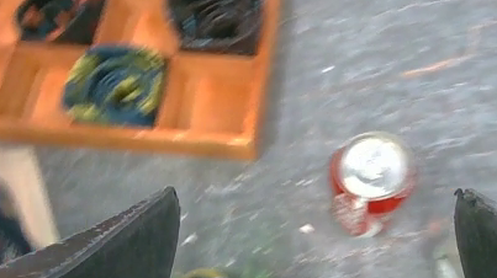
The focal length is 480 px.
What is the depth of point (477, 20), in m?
0.54
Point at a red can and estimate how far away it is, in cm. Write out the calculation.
Location: (373, 170)
Opposite edges: (337, 150), (396, 208)
Apparent size = sqrt((396 - 337)^2 + (208 - 150)^2) = 83 px
True size: about 6.2 cm
Depth = focal length * true size / apparent size = 480 * 6.2 / 83 = 35.9 cm
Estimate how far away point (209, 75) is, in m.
0.51
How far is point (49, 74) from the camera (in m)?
0.52
